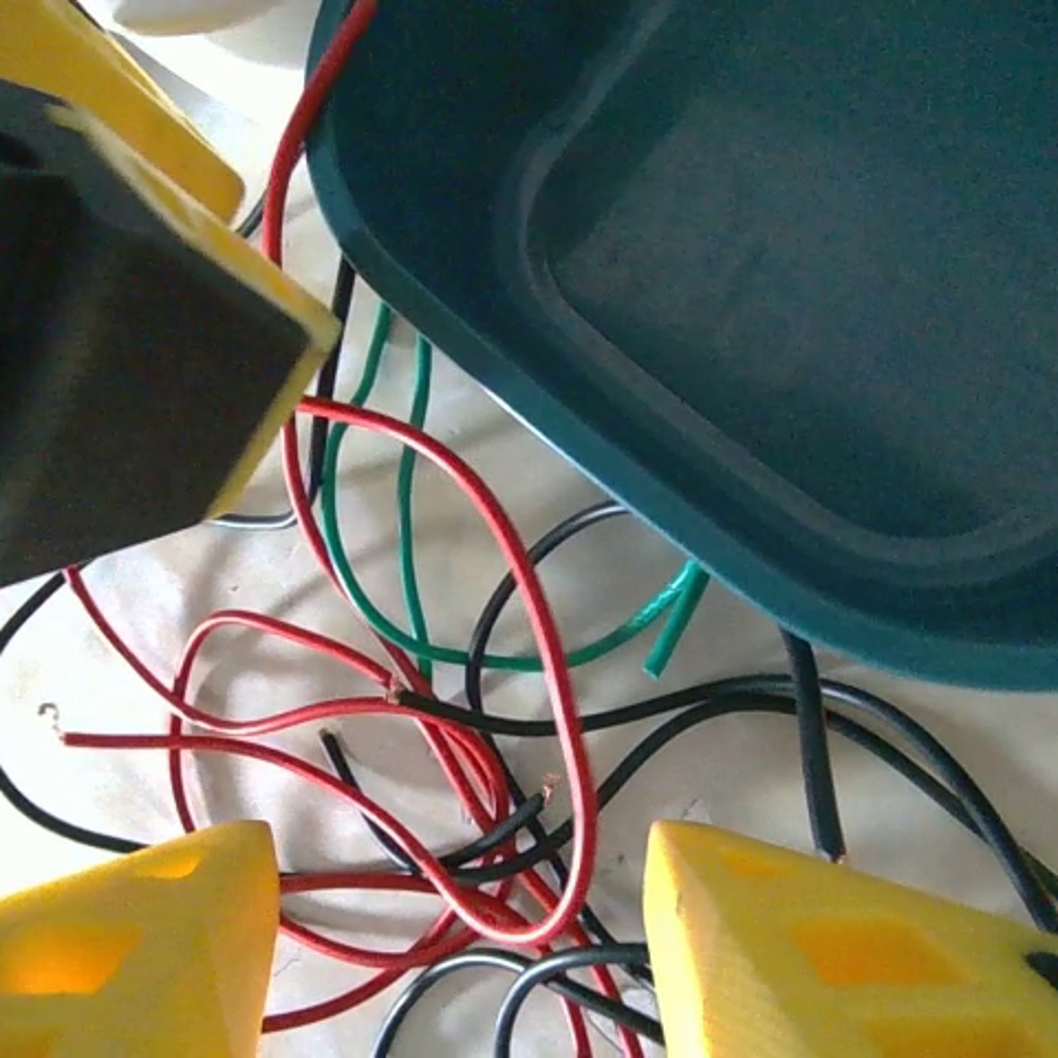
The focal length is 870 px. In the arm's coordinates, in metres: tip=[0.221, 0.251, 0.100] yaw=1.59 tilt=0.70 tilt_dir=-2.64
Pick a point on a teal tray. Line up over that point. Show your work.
Teal tray: pixel (810, 287)
Spot straight below the gripper: (612, 777)
Gap right in the picture ≈ 0.042 m
Gap up in the picture ≈ 0.096 m
Picture right, in the arm's axes = (cos(yaw), sin(yaw)) = (cos(1.59), sin(1.59)) = (-0.019, 1.000)
Picture up, in the arm's axes = (-sin(yaw), cos(yaw)) = (-1.000, -0.019)
Move = gap right × picture right + gap up × picture up = 0.042 × (-0.019, 1.000) + 0.096 × (-1.000, -0.019) = (-0.097, 0.040) m
Goal = tip + move = (0.221, 0.251) + (-0.097, 0.040) = (0.124, 0.291) m
Length of the move = √((-0.097)² + 0.040²) = 0.105 m
Lined up before moving (within 0.02 m)? 0.105 ≥ 0.02, so no
